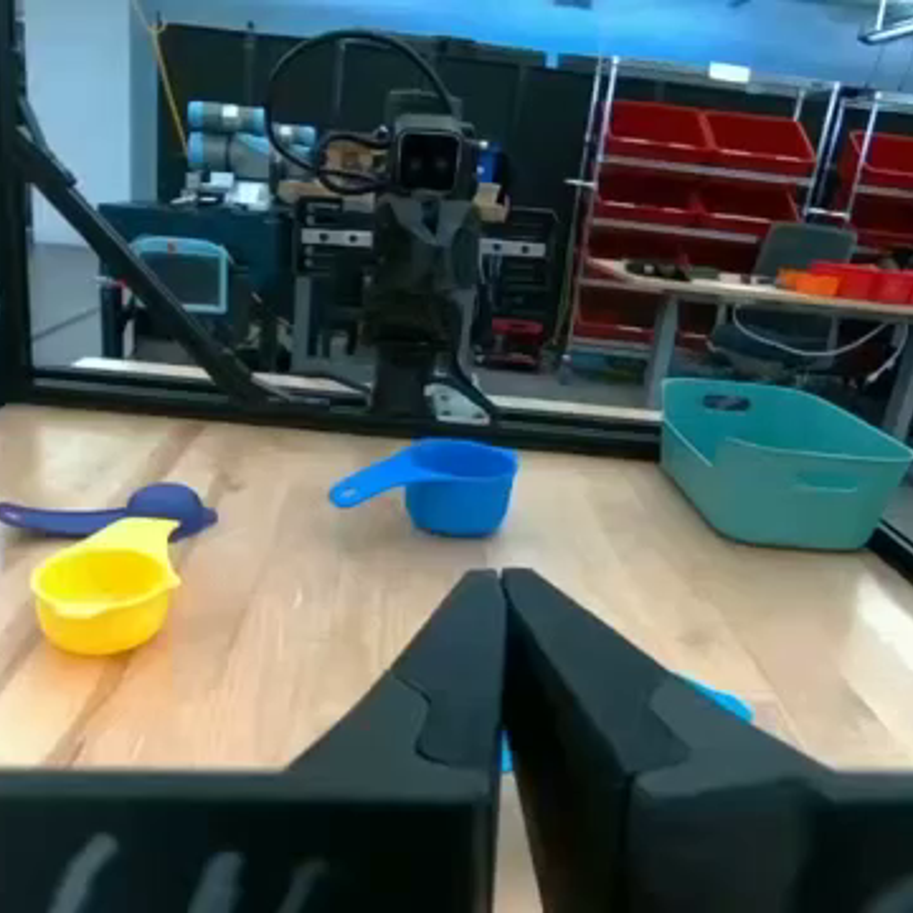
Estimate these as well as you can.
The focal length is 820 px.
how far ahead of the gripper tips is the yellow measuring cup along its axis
0.281 m
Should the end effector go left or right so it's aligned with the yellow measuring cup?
left
